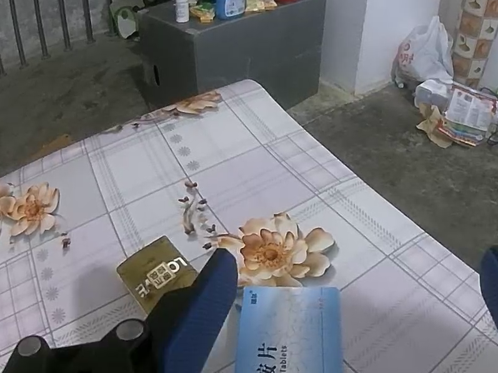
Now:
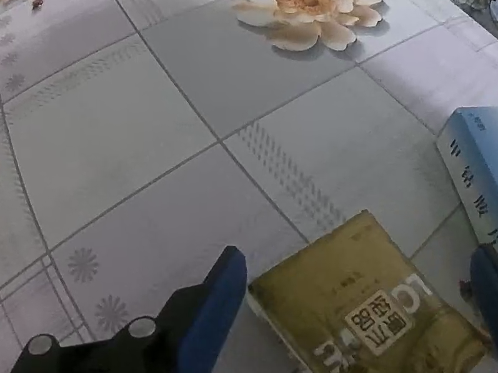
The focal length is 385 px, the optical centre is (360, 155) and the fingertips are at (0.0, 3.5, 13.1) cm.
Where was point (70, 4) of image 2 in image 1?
[91, 249]
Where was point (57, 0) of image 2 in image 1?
[80, 242]
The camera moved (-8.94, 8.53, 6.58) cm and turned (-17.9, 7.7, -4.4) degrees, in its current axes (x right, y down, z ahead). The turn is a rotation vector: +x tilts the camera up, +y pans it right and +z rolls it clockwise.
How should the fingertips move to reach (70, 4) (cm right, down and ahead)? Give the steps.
Same point in image 1: (91, 249)
Lens distortion: too large to triangulate
Estimated depth ≈ 19.3 cm
Right of the camera ≈ -20.0 cm
Down from the camera ≈ -10.4 cm
From the fingertips = (right, down, depth) - fingertips = (-20.0, -10.4, 19.3) - (0.0, 3.5, 13.1) = (-20.0, -13.9, 6.2) cm
Between the fingers? no
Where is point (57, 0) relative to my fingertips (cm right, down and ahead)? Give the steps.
Same point in image 1: (80, 242)
Lens distortion: too large to triangulate
Estimated depth ≈ 19.1 cm
Right of the camera ≈ -21.5 cm
Down from the camera ≈ -10.9 cm
From the fingertips = (right, down, depth) - fingertips = (-21.5, -10.9, 19.1) - (0.0, 3.5, 13.1) = (-21.5, -14.4, 6.0) cm
Between the fingers? no
